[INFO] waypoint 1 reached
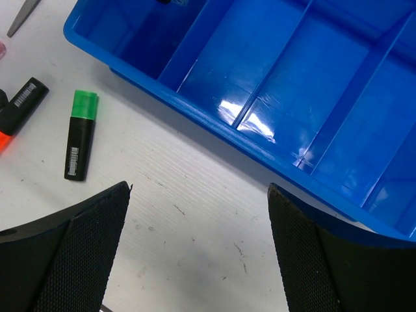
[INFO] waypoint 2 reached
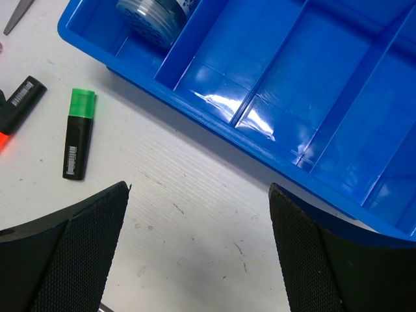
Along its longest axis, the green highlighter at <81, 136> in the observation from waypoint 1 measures 10.5 cm.
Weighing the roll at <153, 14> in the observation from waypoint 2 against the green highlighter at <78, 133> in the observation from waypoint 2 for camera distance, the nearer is the roll.
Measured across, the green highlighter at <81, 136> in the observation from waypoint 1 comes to 2.7 cm.
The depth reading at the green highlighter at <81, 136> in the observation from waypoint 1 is 29.2 cm.
